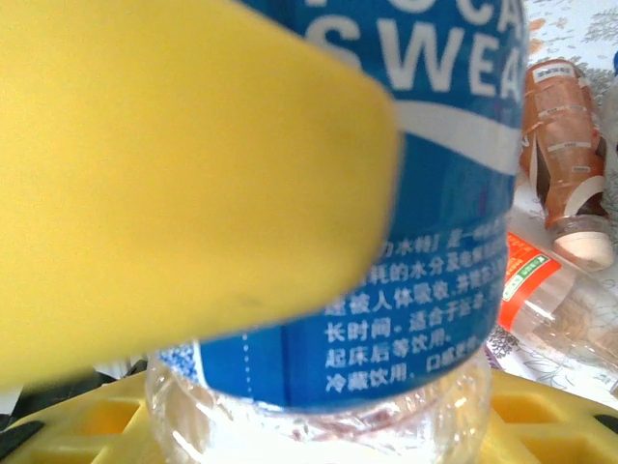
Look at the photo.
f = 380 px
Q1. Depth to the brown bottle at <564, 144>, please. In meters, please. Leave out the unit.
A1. 0.262

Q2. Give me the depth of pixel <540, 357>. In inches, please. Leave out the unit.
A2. 9.7

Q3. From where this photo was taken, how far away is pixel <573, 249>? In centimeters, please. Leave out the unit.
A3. 24.3

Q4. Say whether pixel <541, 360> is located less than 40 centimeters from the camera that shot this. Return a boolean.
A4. True

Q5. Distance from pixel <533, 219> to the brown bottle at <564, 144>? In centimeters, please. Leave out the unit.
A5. 6.3

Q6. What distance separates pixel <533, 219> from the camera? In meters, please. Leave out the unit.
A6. 0.299

